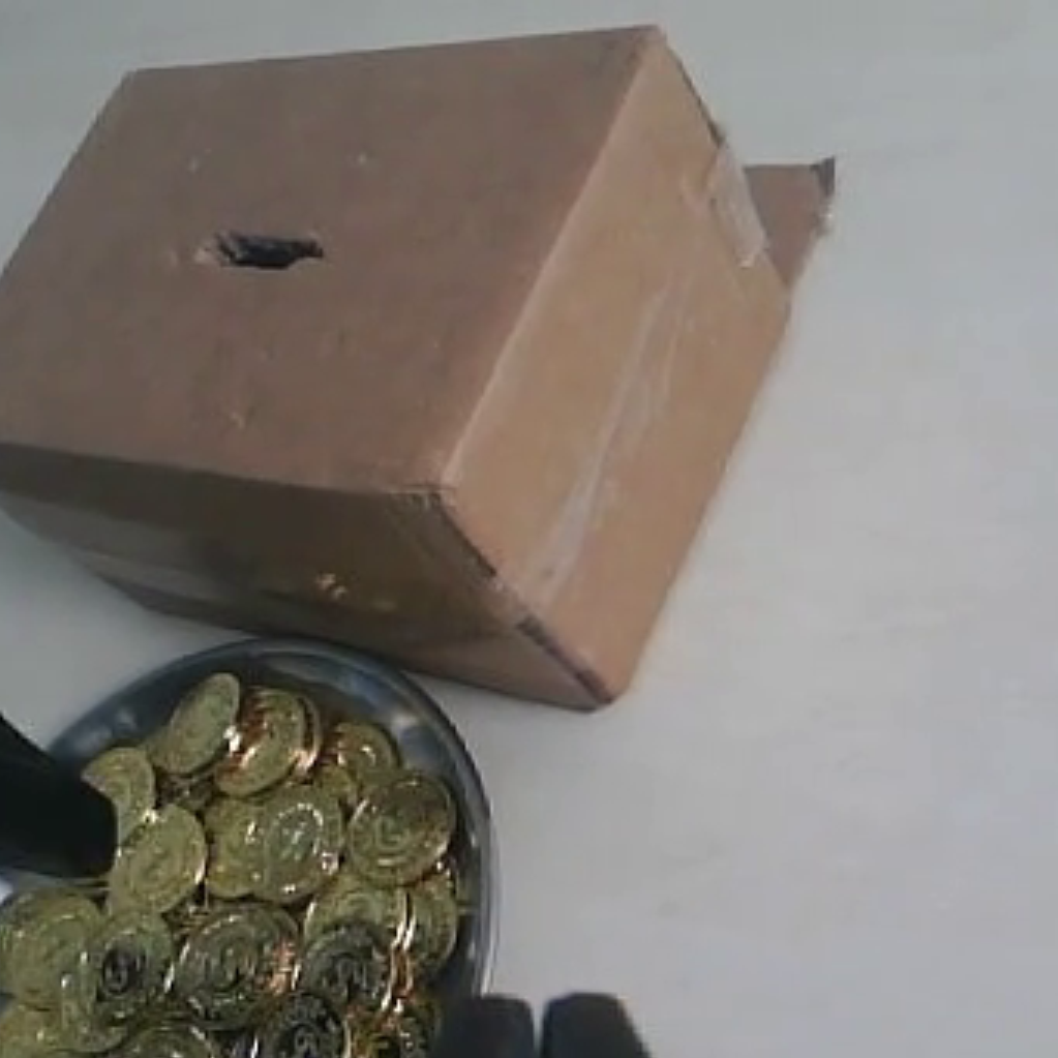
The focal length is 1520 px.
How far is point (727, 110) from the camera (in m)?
0.50
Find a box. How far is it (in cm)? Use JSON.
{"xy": [370, 349], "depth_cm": 35.8}
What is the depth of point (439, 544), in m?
0.35
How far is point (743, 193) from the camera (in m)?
0.41
